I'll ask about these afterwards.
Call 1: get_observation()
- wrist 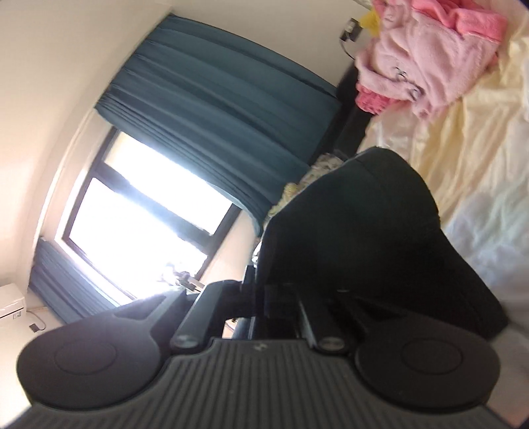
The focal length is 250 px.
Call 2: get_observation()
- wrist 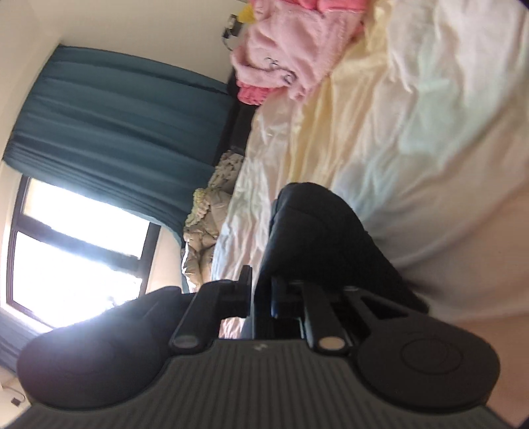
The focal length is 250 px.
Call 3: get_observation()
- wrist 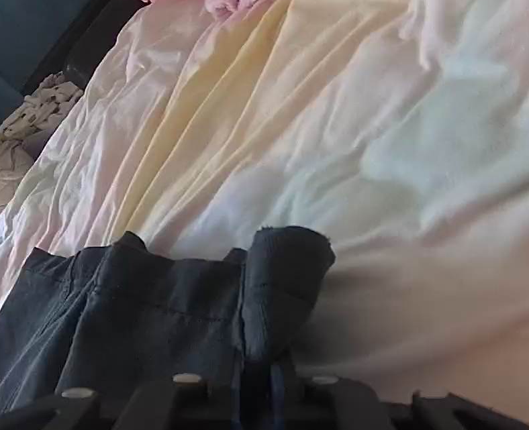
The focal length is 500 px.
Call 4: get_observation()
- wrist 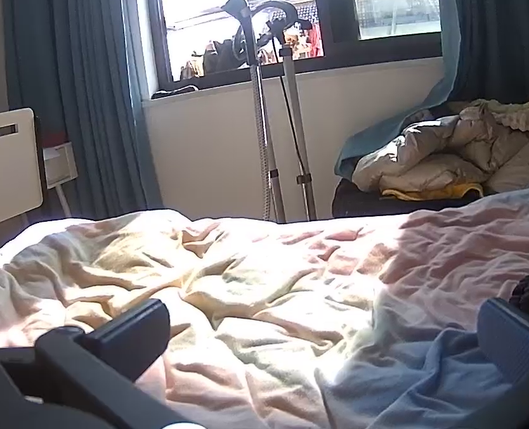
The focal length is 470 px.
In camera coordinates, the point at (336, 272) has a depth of 0.52m.
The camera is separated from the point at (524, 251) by 0.48m.
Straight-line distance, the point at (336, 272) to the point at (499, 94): 1.32m.
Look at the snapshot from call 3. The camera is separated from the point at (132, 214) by 0.37m.
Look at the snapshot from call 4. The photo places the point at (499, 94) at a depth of 1.49m.
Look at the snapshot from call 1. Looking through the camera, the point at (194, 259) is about 1.89m away.
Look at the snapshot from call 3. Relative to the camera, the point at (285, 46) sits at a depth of 0.34m.
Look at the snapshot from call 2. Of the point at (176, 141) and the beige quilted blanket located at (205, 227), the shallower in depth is the beige quilted blanket located at (205, 227).
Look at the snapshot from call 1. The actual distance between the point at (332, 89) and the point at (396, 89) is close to 1.41m.
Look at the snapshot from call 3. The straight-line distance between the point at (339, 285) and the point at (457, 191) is 0.06m.
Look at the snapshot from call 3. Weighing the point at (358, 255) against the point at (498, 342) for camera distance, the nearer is the point at (498, 342).
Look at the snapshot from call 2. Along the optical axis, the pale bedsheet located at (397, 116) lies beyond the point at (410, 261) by 0.05m.
